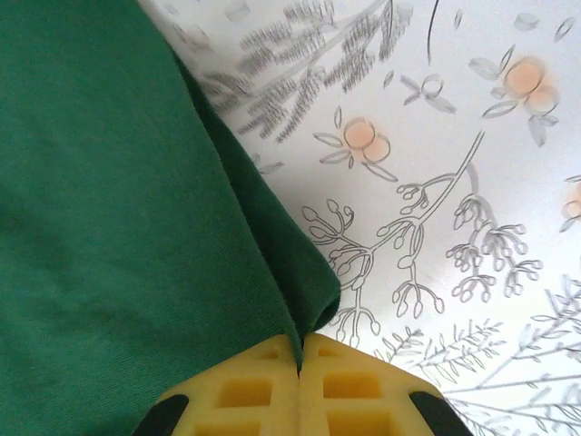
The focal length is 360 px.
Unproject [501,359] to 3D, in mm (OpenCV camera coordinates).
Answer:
(74, 50, 124)

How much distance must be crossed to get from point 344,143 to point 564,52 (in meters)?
0.08

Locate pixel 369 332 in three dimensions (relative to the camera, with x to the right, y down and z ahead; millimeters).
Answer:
(28, 41, 127)

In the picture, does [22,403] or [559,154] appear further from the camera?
[22,403]

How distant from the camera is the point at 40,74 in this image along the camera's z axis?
13.0 centimetres

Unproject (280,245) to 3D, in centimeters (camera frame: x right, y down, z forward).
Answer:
(-0.4, 1.0, 12.9)

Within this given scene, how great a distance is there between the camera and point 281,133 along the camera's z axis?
0.412 ft

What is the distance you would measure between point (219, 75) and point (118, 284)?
8.8cm

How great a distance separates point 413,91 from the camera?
0.398ft

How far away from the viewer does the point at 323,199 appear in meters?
0.13

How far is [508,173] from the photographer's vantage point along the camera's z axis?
120mm

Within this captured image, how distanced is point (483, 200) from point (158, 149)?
118mm

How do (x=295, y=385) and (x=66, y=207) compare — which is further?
(x=66, y=207)

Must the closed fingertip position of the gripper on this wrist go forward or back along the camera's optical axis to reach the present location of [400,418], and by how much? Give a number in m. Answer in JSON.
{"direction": "back", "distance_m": 0.037}

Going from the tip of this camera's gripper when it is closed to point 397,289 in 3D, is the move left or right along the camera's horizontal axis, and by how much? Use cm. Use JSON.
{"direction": "right", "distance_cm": 3.6}

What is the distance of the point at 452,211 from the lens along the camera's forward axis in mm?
122

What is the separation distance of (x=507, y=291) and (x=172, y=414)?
115 millimetres

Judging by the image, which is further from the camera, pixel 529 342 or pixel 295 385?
pixel 529 342

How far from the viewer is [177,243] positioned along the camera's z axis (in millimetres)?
135

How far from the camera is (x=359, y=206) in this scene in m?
0.12

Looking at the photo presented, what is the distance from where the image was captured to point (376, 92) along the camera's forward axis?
12.2 centimetres

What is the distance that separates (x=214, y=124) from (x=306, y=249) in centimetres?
5.5

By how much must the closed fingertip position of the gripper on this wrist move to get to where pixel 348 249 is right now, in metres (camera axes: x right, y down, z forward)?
(0.018, -0.024, 0.033)

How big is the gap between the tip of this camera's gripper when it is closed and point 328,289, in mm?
33

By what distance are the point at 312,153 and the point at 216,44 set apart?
52 mm

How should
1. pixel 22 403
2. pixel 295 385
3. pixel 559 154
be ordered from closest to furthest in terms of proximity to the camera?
pixel 295 385 < pixel 559 154 < pixel 22 403

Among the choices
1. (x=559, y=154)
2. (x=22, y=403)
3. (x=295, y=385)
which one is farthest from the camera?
(x=22, y=403)
